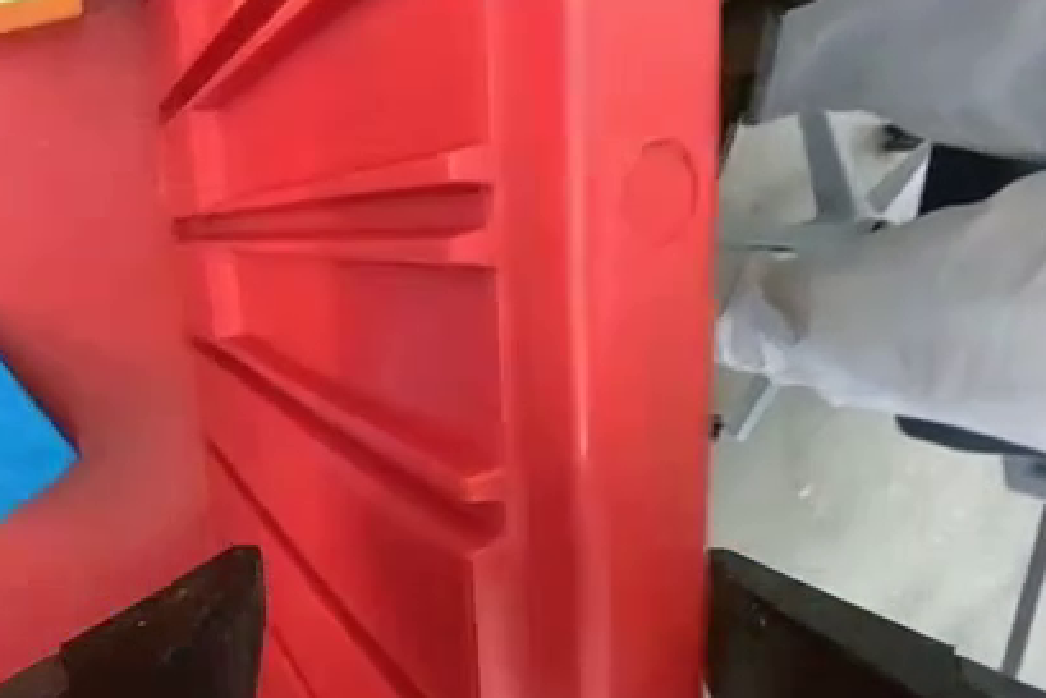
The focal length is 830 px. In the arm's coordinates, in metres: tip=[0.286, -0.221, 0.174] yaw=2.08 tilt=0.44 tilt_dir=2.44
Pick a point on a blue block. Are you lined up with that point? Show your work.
Blue block: pixel (1, 453)
Where the gripper would land: (480, 584)
Error right in the picture ≈ -0.063 m
Error up in the picture ≈ -0.005 m, after correcting for the viewing angle (in raw pixels, the point is above the landing spot)
Picture right, in the arm's axes = (cos(yaw), sin(yaw)) = (cos(2.08), sin(2.08)) = (-0.487, 0.873)
Picture up, in the arm's axes = (-sin(yaw), cos(yaw)) = (-0.873, -0.487)
Move = error right * picture right + error up * picture up = -0.063 * (-0.487, 0.873) + (-0.005) * (-0.873, -0.487) = (0.035, -0.053) m
New position = tip + move = (0.286, -0.221) + (0.035, -0.053) = (0.321, -0.274) m
Distance to move = sqrt(0.035^2 + (-0.053)^2) = 0.064 m
Lined up (within 0.02 m)? 0.064 >= 0.02, so no
